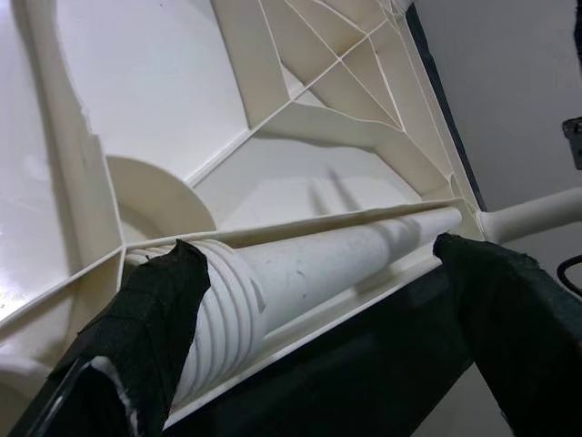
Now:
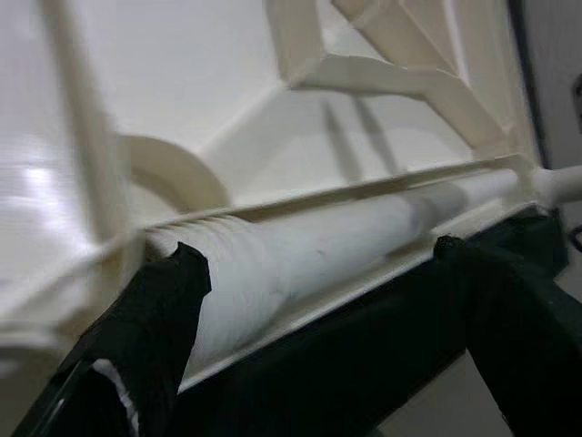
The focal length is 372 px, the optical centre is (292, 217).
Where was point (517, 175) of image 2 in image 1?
[462, 216]
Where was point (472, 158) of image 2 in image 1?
[422, 201]
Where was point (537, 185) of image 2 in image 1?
[482, 226]
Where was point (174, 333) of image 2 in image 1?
on the gripper
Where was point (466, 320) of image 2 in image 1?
on the gripper
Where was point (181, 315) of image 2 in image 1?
on the gripper
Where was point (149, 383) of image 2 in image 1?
on the gripper
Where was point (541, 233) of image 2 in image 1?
hidden
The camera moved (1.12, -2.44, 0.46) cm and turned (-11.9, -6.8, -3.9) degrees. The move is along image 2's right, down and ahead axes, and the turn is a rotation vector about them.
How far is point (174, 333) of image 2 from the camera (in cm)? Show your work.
Match in image 1: it moves with the camera, so can't triangulate
Depth ≈ 7.8 cm
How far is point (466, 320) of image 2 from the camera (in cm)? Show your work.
Match in image 1: it moves with the camera, so can't triangulate
Depth ≈ 8.8 cm
